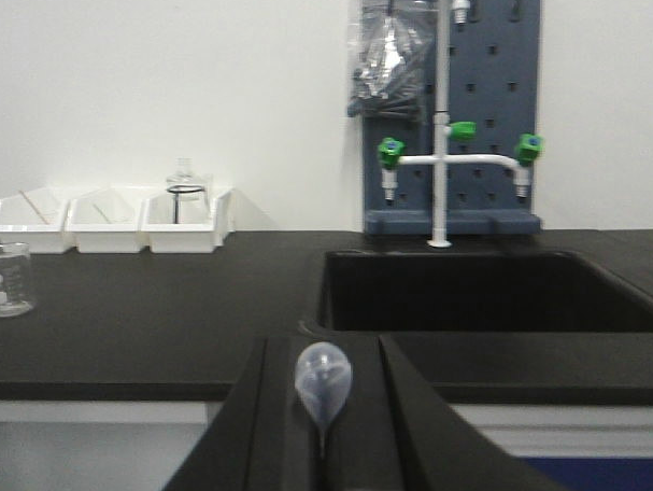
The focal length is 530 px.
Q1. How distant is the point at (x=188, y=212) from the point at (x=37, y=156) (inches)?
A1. 18.4 in

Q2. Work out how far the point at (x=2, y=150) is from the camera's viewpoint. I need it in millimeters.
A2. 1339 mm

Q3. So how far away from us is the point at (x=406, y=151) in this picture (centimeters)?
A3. 126.6 cm

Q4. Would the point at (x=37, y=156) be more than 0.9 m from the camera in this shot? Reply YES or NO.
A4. YES

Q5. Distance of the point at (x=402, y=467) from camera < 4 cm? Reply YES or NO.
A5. NO

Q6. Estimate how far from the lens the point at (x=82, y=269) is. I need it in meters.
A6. 1.050 m

